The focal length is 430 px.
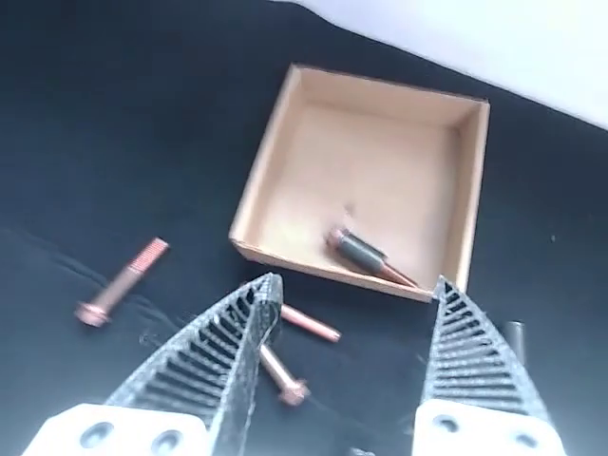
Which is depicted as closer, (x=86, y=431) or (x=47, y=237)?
(x=86, y=431)

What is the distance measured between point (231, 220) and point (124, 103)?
168 millimetres

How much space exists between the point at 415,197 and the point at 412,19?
6.30 inches

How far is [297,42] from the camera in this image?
1.402 ft

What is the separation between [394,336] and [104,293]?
0.218 m

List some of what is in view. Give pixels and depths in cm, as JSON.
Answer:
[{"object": "copper sleeved bolt", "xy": [364, 253], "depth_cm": 31.4}, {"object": "cardboard box", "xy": [268, 162], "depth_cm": 31.4}]

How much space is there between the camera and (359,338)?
31.6 centimetres

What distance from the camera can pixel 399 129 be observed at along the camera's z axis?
372 mm

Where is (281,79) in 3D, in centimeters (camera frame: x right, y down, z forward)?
(-1.7, -13.9, 41.3)

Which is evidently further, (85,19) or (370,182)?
(85,19)

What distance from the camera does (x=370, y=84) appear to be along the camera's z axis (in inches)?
13.61

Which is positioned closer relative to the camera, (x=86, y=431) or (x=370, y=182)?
(x=86, y=431)

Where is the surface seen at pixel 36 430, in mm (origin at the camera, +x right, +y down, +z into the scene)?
(-188, 148, 308)

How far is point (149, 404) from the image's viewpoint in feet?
0.275

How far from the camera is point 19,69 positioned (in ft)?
1.445

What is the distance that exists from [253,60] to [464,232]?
0.262 meters

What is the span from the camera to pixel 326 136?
14.67 inches

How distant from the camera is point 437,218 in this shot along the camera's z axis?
0.342 m
